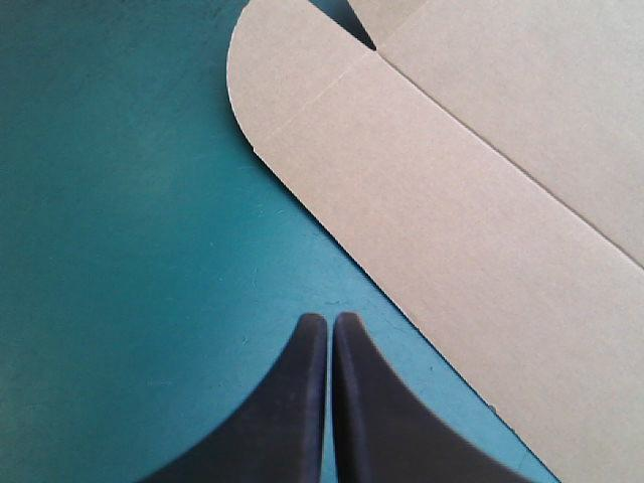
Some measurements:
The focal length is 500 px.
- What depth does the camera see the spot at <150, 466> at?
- Approx. 22.0 cm
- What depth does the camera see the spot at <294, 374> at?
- Approx. 8.9 cm
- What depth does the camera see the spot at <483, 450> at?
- Approx. 22.5 cm
